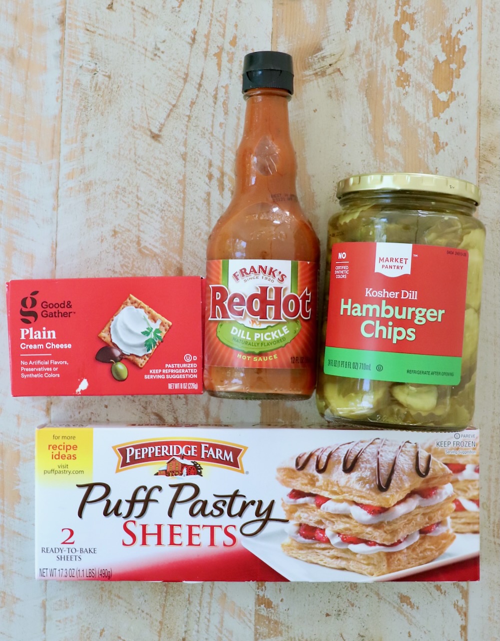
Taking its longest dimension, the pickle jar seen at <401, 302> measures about 139 mm.
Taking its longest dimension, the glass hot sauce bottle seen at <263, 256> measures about 198 mm.
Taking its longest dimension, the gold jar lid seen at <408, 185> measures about 80 mm.
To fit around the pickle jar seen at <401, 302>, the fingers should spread 86 mm.
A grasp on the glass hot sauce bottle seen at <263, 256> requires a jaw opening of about 63 mm.
